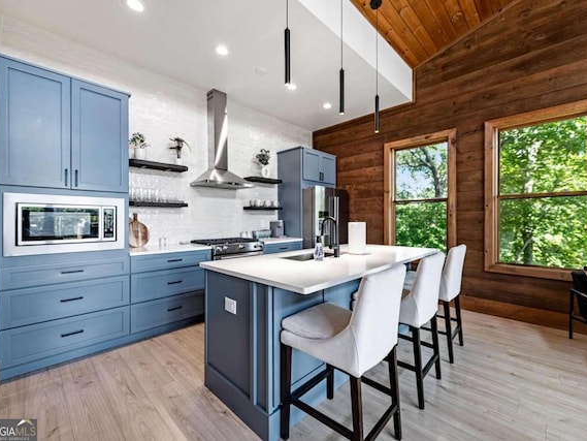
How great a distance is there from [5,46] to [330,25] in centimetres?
302

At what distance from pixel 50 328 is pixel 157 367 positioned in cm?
92

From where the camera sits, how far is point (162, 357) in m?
2.48

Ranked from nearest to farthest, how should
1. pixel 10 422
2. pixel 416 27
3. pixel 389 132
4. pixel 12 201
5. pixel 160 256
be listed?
1. pixel 10 422
2. pixel 12 201
3. pixel 160 256
4. pixel 416 27
5. pixel 389 132

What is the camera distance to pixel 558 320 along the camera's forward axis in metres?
3.00

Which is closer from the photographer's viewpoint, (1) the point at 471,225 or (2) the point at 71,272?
(2) the point at 71,272

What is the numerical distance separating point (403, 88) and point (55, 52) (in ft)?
13.6

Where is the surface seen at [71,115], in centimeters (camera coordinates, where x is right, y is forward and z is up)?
(-190, 243, 90)

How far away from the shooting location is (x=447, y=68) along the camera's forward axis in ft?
12.7

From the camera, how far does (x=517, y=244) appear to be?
3366 millimetres

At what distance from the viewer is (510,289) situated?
3.35 m

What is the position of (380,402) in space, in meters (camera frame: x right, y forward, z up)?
(0.60, 1.87, -1.24)

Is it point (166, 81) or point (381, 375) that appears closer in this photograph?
point (381, 375)

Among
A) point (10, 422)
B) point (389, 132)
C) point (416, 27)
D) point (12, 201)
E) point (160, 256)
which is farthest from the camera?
point (389, 132)

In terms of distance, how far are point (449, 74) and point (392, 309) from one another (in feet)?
12.7

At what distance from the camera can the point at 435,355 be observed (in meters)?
2.05

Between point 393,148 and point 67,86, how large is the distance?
4103 mm

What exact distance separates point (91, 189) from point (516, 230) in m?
4.70

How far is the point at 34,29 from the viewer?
2761 millimetres

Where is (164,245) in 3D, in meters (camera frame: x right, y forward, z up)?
(-1.58, 3.44, -0.30)

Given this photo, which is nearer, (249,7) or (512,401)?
(512,401)

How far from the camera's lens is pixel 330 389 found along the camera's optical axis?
1.91 metres

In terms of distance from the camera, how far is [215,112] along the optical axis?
12.8ft
